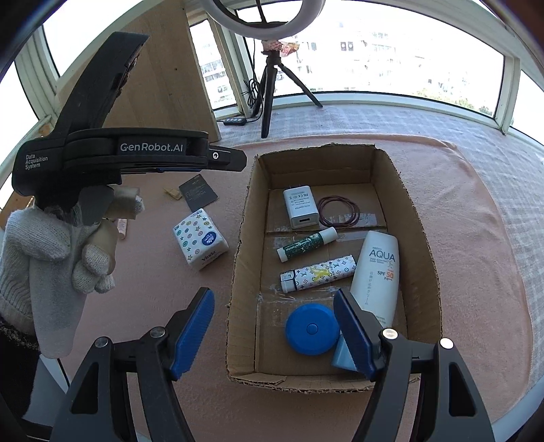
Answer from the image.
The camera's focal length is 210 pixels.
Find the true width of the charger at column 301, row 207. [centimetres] 3 centimetres.
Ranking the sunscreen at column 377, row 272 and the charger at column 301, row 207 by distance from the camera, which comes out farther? The charger.
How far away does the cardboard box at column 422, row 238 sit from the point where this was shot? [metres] 0.16 metres.
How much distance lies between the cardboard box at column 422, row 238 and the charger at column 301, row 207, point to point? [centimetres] 14 centimetres.
